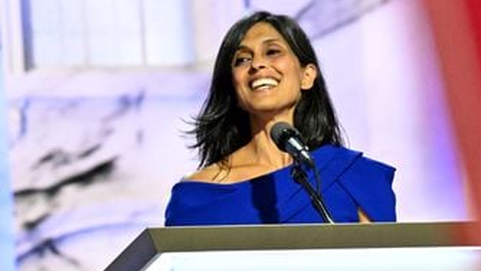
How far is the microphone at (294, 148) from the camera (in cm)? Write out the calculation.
Edge pixels: (274, 123), (311, 167)
Actual size across the line of sight ≈ 10.7 cm
Size in pixels = √((311 − 274)² + (167 − 123)²) = 57 px
Focal length ≈ 6120 px
Depth = focal length × actual size ÷ size in pixels = 6120 × 10.7 ÷ 57 = 1148.8 cm
